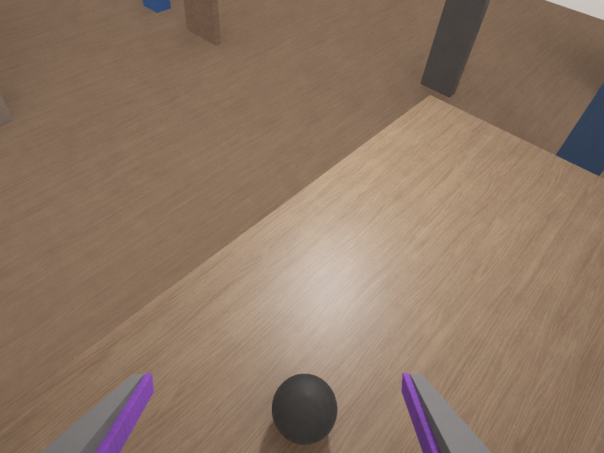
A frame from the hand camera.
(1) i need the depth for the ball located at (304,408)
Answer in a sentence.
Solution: The ball located at (304,408) sits 1.4 ft from the camera.
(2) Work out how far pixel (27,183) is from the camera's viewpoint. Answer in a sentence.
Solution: Judging by eye, pixel (27,183) is 6.4 ft from the camera.
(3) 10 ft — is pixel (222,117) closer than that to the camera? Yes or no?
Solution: Yes.
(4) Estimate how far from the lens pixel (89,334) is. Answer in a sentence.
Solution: In this image, the depth of pixel (89,334) is roughly 4.9 ft.
